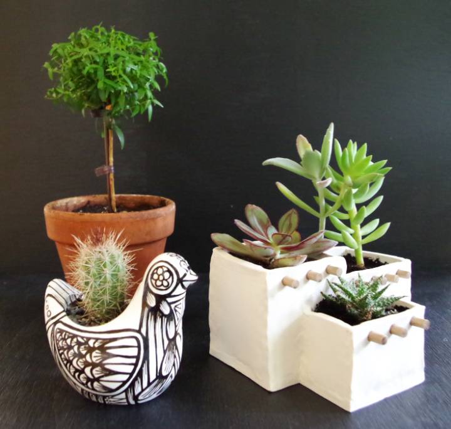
(1) Ignore everything else; how wide is the black and white bird planter at (124, 338)? A rough figure will do. Write numbers in words.
Solution: twelve centimetres
(2) Ignore everything else; how wide is the green leafy topiary plant at (106, 80)? A rough figure will do. Write numbers in words.
Solution: eleven centimetres
(3) How far away from the viewer does the green leafy topiary plant at (106, 80) sit? A rough figure will do. Write numbers in words.
Solution: sixty-two centimetres
(4) Which is farther out, the stepped white planter at (262, 315) or the rim of terracotta pot at (103, 199)?
Solution: the rim of terracotta pot
(5) Give me the range from the camera to the small tree in pot at (109, 98). A rough figure will do. Write numbers in words.
Solution: sixty-six centimetres
(6) Which object is bigger overall: the green leafy topiary plant at (106, 80) or the terracotta pot at (126, 222)?
Solution: the green leafy topiary plant
(7) Tell me how long the rim of terracotta pot at (103, 199) is, end to end. A rough figure will do. Write numbers in words.
Solution: thirteen centimetres
